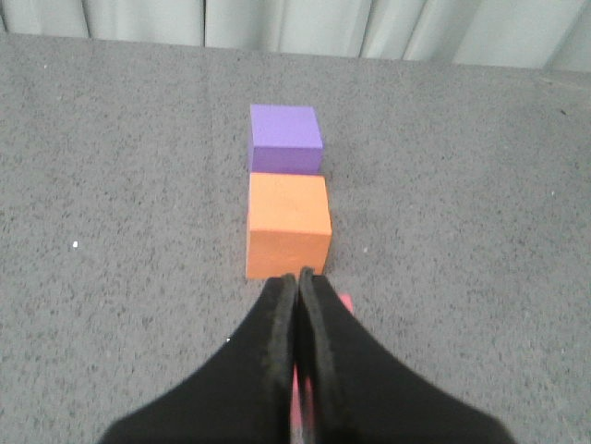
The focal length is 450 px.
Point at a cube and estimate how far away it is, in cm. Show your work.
Position in the image: (290, 230)
Edges: (247, 225), (330, 228)
Span in the image = √((330 - 247)² + (228 - 225)²) = 83 px
Physical span ≈ 6.0 cm
Depth = focal length · physical span / span in the image = 450 · 6.0 / 83 = 32.5 cm
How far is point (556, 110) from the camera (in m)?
0.597
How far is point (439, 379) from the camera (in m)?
0.324
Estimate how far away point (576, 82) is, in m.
0.659
